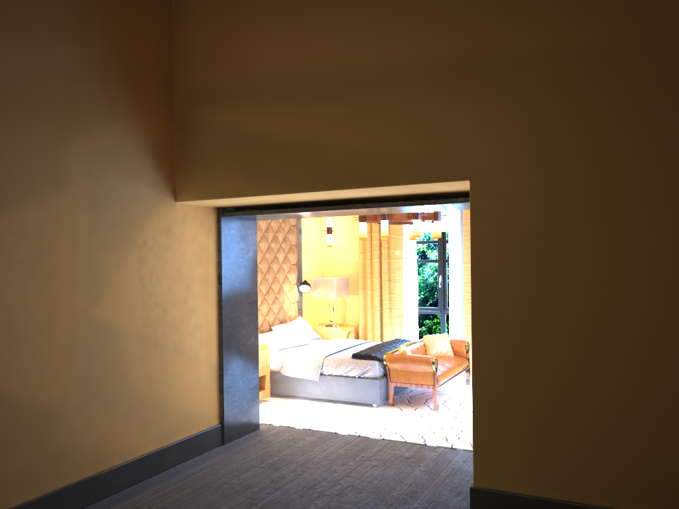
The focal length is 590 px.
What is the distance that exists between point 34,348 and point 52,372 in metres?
0.22

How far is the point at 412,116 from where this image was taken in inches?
158

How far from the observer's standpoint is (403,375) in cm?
671

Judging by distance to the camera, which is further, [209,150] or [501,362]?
[209,150]

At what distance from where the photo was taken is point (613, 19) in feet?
11.3

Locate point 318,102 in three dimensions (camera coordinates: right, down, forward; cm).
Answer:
(-15, -121, 432)

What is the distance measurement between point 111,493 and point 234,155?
269cm

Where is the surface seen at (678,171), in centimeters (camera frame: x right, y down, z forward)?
(191, -53, 331)

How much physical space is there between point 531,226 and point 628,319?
78 cm

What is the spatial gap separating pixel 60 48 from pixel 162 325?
2165 millimetres

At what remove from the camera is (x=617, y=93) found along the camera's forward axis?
3446 millimetres

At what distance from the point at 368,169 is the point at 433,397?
3.33m

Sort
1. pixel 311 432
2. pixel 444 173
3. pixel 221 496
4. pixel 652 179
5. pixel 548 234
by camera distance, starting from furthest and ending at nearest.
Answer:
1. pixel 311 432
2. pixel 221 496
3. pixel 444 173
4. pixel 548 234
5. pixel 652 179

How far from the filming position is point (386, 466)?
480 centimetres

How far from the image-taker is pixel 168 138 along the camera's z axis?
486cm

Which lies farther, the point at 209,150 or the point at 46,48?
the point at 209,150

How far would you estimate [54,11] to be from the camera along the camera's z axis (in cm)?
391

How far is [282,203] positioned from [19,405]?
8.29 ft

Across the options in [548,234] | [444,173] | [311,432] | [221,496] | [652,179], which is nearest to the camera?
[652,179]

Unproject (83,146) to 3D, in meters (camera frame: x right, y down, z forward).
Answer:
(-1.79, -0.84, 4.11)

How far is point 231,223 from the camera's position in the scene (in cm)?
556

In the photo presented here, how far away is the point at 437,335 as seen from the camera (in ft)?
25.9

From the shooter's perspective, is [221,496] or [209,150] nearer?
[221,496]
